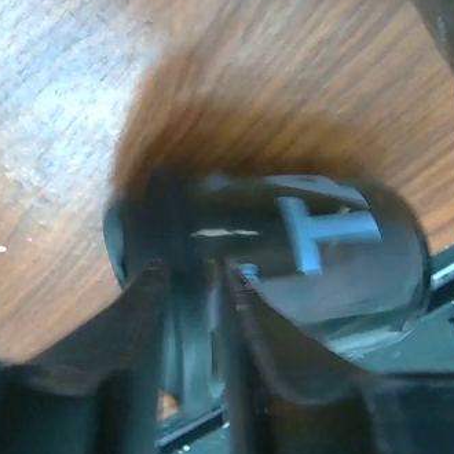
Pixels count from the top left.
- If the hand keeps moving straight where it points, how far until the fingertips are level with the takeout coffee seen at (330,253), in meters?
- 0.018 meters
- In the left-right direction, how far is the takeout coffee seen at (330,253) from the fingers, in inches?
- 1.8 inches to the right
